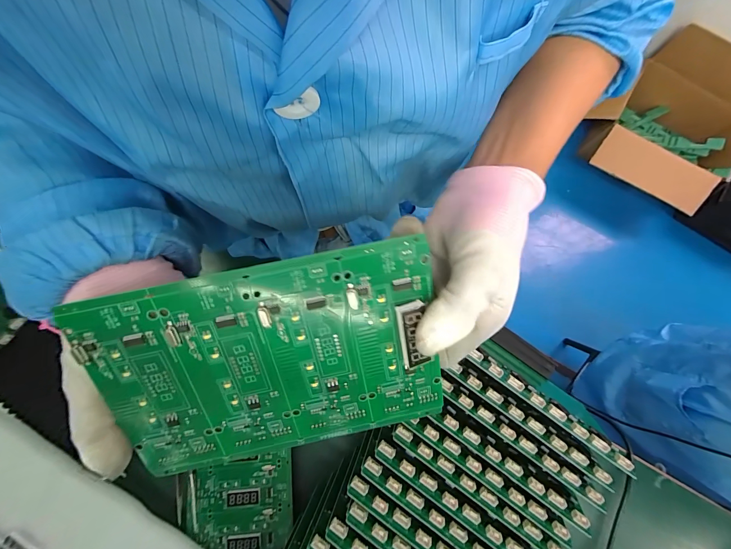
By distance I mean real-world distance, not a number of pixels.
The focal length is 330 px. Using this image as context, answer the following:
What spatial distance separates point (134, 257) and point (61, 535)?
0.407 m

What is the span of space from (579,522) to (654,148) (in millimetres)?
1384

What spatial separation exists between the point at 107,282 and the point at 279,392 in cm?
11.3

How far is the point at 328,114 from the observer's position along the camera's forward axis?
0.484 ft

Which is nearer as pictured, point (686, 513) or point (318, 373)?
point (318, 373)

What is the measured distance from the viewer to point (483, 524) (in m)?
0.288

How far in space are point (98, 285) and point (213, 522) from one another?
335mm

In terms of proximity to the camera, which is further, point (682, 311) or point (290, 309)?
point (682, 311)

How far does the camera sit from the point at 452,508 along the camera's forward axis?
11.29 inches

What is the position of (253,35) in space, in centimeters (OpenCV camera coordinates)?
(-3.8, -8.1, 11.0)

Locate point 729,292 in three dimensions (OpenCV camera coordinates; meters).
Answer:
(1.460, 0.073, 1.307)

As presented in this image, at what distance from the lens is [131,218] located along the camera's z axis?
184 mm

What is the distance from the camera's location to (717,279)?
1.320 metres

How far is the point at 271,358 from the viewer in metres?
0.175

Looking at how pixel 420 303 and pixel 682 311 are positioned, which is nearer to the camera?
pixel 420 303

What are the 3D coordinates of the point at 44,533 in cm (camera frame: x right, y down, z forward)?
(-35.5, 28.6, 36.0)

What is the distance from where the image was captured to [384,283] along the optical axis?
0.167 meters

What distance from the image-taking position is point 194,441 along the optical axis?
189 millimetres

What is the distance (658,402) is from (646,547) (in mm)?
350

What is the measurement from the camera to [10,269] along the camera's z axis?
0.551ft

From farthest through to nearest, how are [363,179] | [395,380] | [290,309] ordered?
[363,179] → [395,380] → [290,309]

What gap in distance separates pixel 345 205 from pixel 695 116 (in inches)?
64.11

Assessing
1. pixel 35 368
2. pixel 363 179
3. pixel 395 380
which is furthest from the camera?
pixel 35 368
